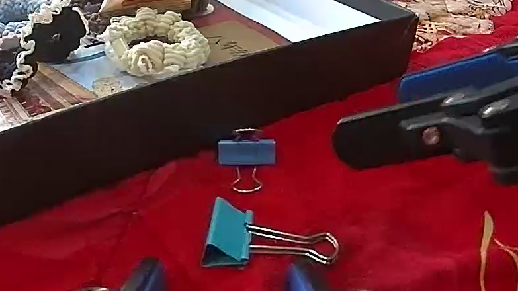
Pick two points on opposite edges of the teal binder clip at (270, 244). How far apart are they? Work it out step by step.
Physical size ≈ 4.8 cm
Opposite edges: (208, 231), (335, 259)
Apparent size = √((335 - 208)² + (259 - 231)²) = 130 px
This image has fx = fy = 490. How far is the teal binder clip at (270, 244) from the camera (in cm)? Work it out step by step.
Depth = focal length · physical size / apparent size = 490 · 4.8 / 130 = 18.1 cm
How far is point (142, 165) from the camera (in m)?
0.213
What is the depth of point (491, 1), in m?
0.443
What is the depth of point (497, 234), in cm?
18.4
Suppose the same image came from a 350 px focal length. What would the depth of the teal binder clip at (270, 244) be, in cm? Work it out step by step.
Depth = focal length · physical size / apparent size = 350 · 4.8 / 130 = 12.9 cm
